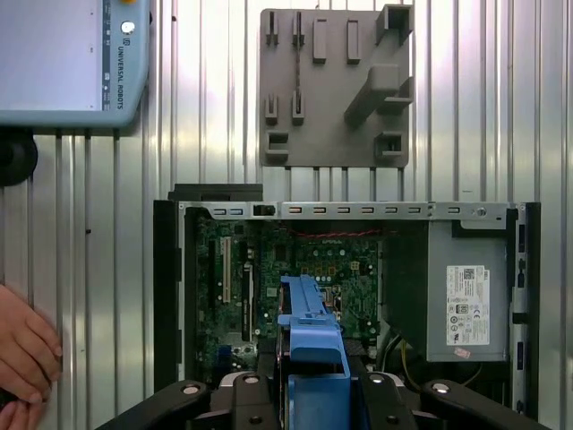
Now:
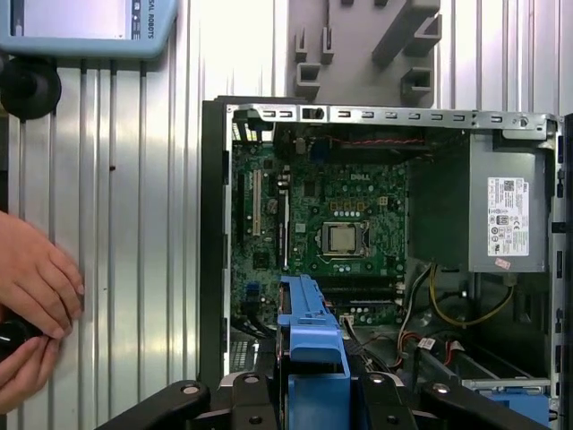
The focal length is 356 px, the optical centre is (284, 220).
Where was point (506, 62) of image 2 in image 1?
[484, 117]
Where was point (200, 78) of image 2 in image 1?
[173, 140]
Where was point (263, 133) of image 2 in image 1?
hidden
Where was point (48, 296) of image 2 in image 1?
[25, 362]
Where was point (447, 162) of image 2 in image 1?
[411, 240]
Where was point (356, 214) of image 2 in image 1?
[327, 279]
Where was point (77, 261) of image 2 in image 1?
[55, 323]
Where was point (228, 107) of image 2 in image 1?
[180, 204]
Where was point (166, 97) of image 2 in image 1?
[139, 160]
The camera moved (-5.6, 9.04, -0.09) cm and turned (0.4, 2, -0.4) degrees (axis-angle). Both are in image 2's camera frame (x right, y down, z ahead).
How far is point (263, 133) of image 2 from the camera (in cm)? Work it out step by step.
Match in image 1: hidden, so can't triangulate
Depth ≈ 45.4 cm
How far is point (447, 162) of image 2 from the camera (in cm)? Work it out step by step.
Match in image 1: (411, 240)
Lens distortion: small
With the camera's turn undone = (411, 240) rotated by (-0.4, -2, 0.4) degrees = (397, 243)
Parallax in y = 243 - 162 = 81 px
Pixels from centre = 243 - 220 = 23 px
Depth = (focal length * move down - pixels from centre * move ahead) / parallax = (356 * 9.04 - 23 * (-0.09)) / 81 = (3218.24 - (-2.07)) / 81 = 3220.31 / 81 = 39.8 cm
